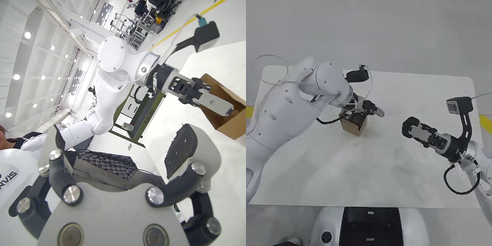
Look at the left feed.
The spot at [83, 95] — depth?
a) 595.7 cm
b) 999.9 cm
a
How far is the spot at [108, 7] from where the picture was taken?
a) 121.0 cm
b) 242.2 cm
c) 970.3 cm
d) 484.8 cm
d
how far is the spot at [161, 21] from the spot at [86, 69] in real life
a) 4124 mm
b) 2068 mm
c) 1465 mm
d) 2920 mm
a
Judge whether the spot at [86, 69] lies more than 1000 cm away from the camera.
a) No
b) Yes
a
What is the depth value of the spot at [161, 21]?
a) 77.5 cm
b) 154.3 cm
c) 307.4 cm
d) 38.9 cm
c
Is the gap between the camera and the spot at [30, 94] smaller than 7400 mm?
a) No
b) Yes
b
